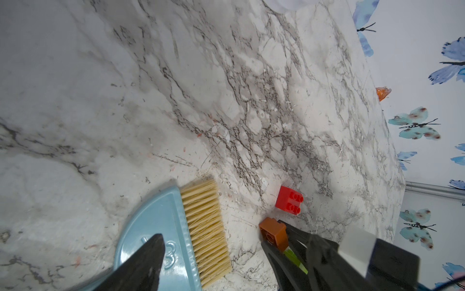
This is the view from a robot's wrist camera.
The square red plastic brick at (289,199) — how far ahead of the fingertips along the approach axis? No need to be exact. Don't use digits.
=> Five inches
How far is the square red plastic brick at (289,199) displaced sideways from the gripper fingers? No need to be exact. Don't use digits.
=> Right by three inches
